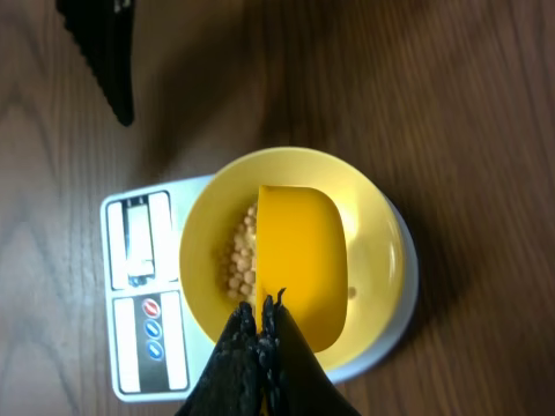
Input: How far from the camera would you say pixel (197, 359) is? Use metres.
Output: 0.253 metres
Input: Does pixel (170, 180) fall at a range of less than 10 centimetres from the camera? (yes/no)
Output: no
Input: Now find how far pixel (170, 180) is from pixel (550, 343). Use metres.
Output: 0.292 metres
